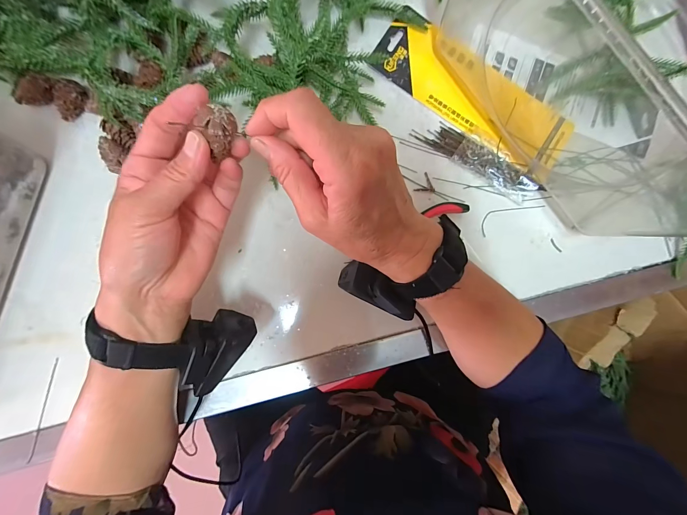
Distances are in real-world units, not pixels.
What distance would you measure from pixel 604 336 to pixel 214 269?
0.76 meters

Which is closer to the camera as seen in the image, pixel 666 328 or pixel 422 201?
pixel 422 201

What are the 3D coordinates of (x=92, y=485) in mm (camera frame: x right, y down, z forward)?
(-186, 169, 220)

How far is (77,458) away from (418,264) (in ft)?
0.94

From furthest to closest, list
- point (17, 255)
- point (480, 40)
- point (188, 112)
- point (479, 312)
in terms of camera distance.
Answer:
1. point (480, 40)
2. point (17, 255)
3. point (479, 312)
4. point (188, 112)

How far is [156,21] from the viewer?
0.26m

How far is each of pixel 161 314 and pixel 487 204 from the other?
1.003ft

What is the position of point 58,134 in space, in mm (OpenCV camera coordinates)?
(-272, -117, 282)

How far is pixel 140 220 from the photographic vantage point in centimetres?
16.8

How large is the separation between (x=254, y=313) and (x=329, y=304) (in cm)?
7.4

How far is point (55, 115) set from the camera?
0.28 m

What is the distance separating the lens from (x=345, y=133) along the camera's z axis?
0.15 meters

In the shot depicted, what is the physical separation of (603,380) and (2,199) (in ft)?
5.01

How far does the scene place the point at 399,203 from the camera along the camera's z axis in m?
0.18

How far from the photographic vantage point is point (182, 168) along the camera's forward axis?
17.2 centimetres

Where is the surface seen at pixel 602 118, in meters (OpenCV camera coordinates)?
(0.278, -0.149, 0.318)

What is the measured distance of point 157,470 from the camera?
245 mm

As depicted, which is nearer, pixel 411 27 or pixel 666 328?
pixel 411 27

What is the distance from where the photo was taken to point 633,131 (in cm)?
31.8

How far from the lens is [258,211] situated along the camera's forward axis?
0.29 metres

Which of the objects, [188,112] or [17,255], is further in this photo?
[17,255]

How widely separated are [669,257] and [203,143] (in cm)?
45.9

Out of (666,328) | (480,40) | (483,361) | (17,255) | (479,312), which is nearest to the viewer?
(479,312)
